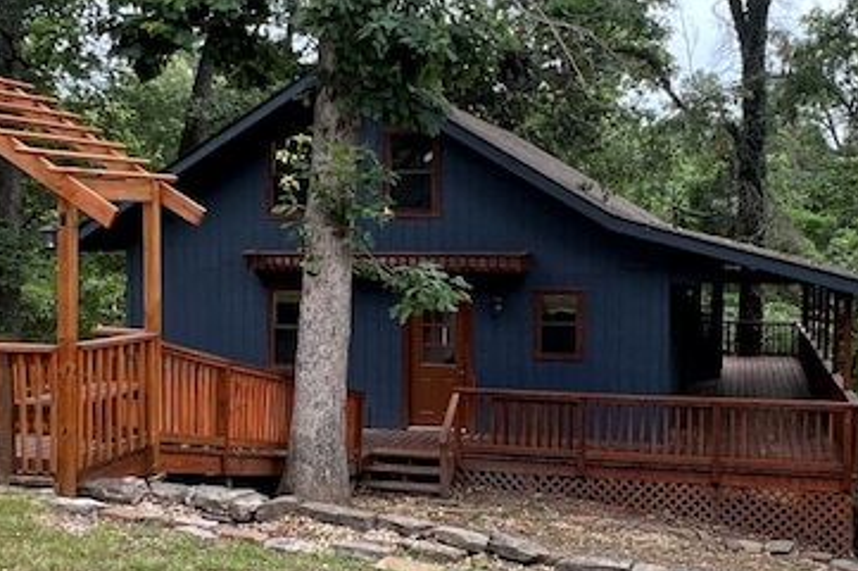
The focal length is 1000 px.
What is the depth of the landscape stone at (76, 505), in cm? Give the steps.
Endpoints: (47, 499), (104, 505)
Real span ≈ 39.4 cm
Span in pixels = √((104 − 47)² + (505 − 499)²) = 57 px
Depth = focal length × real span / span in pixels = 1000 × 39.4 / 57 = 691.2 cm
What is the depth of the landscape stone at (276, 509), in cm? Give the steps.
Endpoints: (252, 515), (301, 503)
Real span ≈ 36.6 cm
Span in pixels = √((301 − 252)² + (515 − 503)²) = 50 px
Depth = focal length × real span / span in pixels = 1000 × 36.6 / 50 = 732.0 cm
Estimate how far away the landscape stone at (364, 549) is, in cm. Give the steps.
Endpoints: (331, 541), (389, 555)
Real span ≈ 39.4 cm
Span in pixels = √((389 − 331)² + (555 − 541)²) = 60 px
Depth = focal length × real span / span in pixels = 1000 × 39.4 / 60 = 656.7 cm
